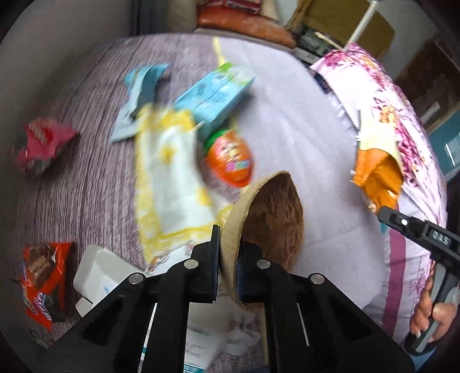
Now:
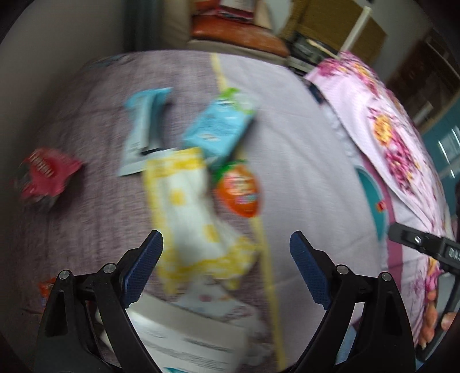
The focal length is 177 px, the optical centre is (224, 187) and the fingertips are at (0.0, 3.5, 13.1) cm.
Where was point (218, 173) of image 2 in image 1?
[208, 140]
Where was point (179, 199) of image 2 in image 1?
[165, 158]
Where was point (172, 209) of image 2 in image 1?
[158, 169]
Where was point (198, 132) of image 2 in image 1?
[191, 99]
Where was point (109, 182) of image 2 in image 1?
[100, 149]
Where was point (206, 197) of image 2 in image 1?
[193, 159]
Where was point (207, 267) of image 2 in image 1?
[189, 235]
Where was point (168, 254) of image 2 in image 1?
[149, 218]
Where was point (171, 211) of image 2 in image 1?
[157, 171]
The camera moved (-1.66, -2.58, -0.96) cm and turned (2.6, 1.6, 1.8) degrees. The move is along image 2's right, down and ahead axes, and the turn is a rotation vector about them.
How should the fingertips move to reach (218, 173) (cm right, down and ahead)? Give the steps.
Same point in image 1: (208, 140)
Lens distortion: small
With the camera's turn undone = (208, 140) rotated by (-2.6, -1.6, -1.8) degrees = (202, 149)
Parallax in y = 149 - 173 = -24 px
Pixels from centre = 149 - 187 = -38 px
Depth = (focal length * move down - pixels from centre * move ahead) / parallax = (177 * (-2.58) - (-38) * (-0.96)) / (-24) = (-456.66 - 36.48) / (-24) = -493.14 / (-24) = 20.5 cm
Right of the camera = (x - centre x) * depth / focal length = (218 - 224) * 20.5 / 177 = -0.7 cm
Down from the camera = (y - centre y) * depth / focal length = (173 - 187) * 20.5 / 177 = -1.6 cm
From the fingertips = (right, down, depth) - fingertips = (-0.7, -1.6, 20.5) - (0.0, 3.5, 13.1) = (-0.7, -5.1, 7.4) cm
Between the fingers? no
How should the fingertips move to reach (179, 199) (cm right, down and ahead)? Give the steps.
Same point in image 1: (165, 158)
Lens distortion: small
With the camera's turn undone = (165, 158) rotated by (-2.6, -1.6, -1.8) degrees = (159, 168)
Parallax in y = 168 - 199 = -31 px
Pixels from centre = 168 - 187 = -19 px
Depth = (focal length * move down - pixels from centre * move ahead) / parallax = (177 * (-2.58) - (-19) * (-0.96)) / (-31) = (-456.66 - 18.24) / (-31) = -474.9 / (-31) = 15.3 cm
Right of the camera = (x - centre x) * depth / focal length = (179 - 224) * 15.3 / 177 = -3.9 cm
Down from the camera = (y - centre y) * depth / focal length = (199 - 187) * 15.3 / 177 = 1.0 cm
From the fingertips = (right, down, depth) - fingertips = (-3.9, 1.0, 15.3) - (0.0, 3.5, 13.1) = (-3.9, -2.5, 2.2) cm
Between the fingers? no
